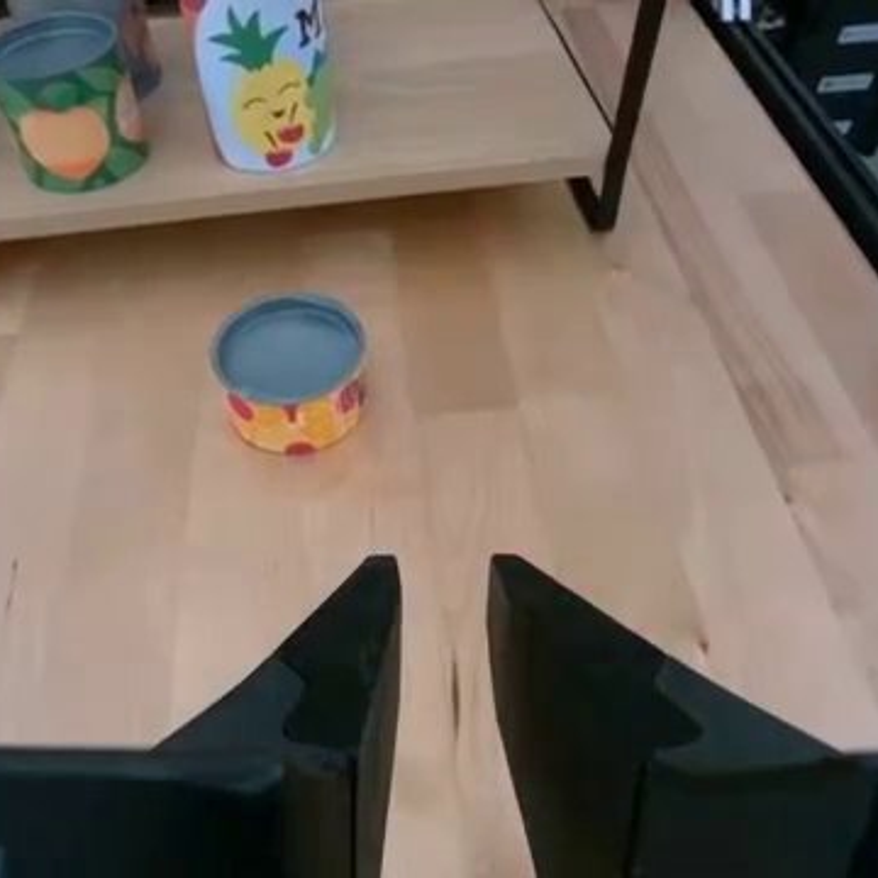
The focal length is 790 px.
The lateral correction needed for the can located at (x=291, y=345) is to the left.
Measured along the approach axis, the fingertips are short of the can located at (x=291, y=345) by 242 millimeters.
